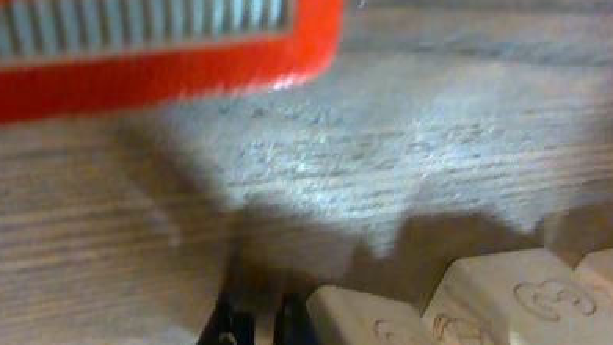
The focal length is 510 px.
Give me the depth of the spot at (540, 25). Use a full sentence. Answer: The photo places the spot at (540, 25) at a depth of 8.8 centimetres.
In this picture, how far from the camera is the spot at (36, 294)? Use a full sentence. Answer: The spot at (36, 294) has a depth from the camera of 7.5 centimetres.
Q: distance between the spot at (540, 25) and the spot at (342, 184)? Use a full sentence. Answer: Measured in 3D, the distance from the spot at (540, 25) to the spot at (342, 184) is 4.2 centimetres.
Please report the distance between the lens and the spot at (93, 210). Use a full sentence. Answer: The distance from the camera to the spot at (93, 210) is 7.1 centimetres.
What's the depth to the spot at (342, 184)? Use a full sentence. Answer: From where the picture was taken, the spot at (342, 184) is about 8.9 centimetres away.
